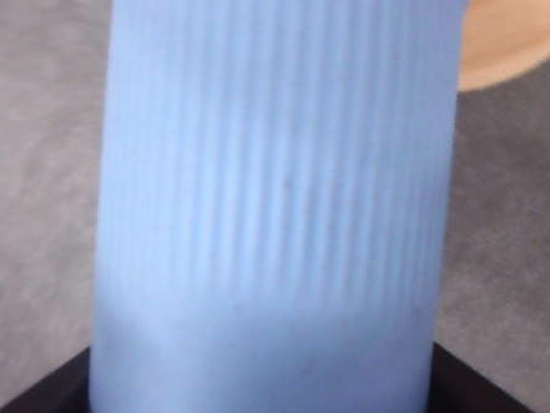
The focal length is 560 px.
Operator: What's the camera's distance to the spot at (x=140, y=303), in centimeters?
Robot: 7.6
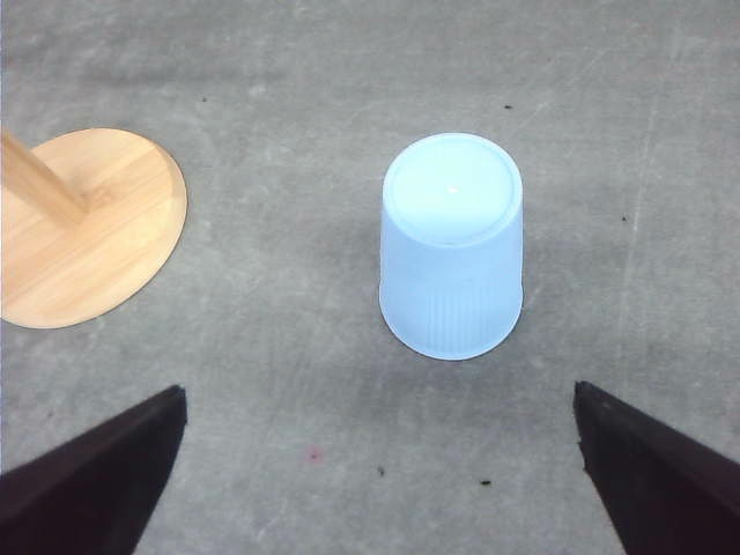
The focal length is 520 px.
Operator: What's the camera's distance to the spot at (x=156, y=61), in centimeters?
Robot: 42.3
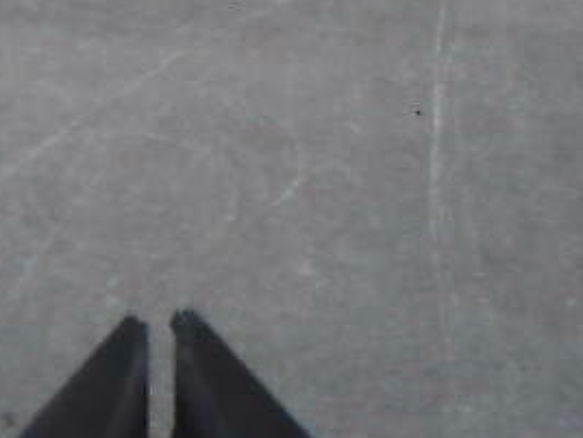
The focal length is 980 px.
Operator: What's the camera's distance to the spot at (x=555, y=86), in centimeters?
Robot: 41.9
